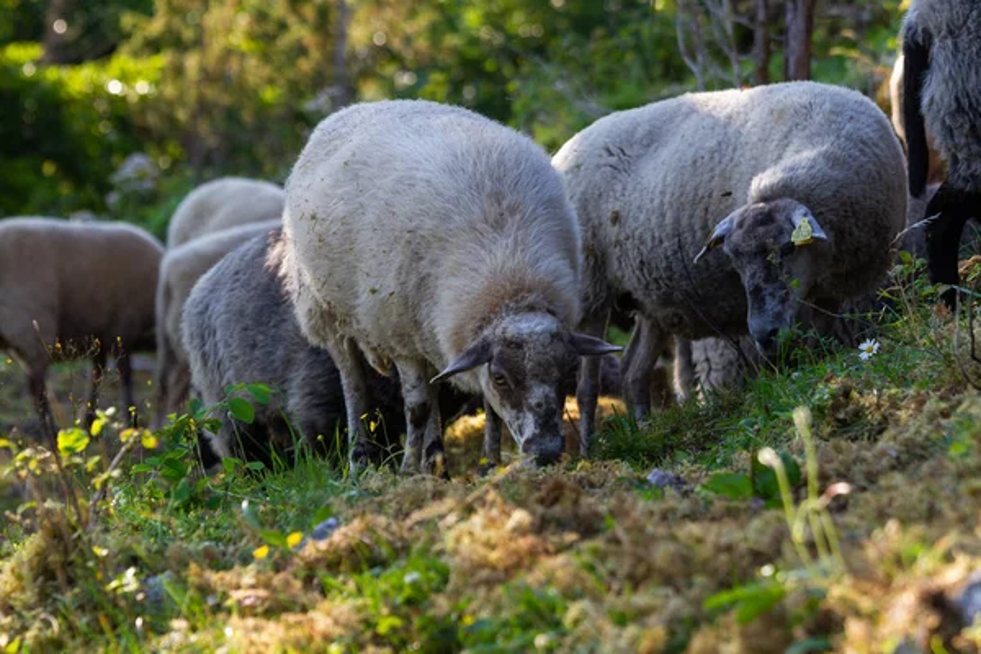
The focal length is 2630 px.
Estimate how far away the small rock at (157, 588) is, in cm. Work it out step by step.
Endpoints: (158, 573), (159, 610)
Real size ≈ 10.2 cm
Size in pixels = √((159 - 158)² + (610 - 573)²) = 37 px
Distance from the camera = focal length · real size / size in pixels = 2630 · 10.2 / 37 = 725.0 cm
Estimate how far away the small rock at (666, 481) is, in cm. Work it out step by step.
Endpoints: (646, 476), (687, 486)
Real size ≈ 12.6 cm
Size in pixels = √((687 - 646)² + (486 - 476)²) = 42 px
Distance from the camera = focal length · real size / size in pixels = 2630 · 12.6 / 42 = 789.0 cm
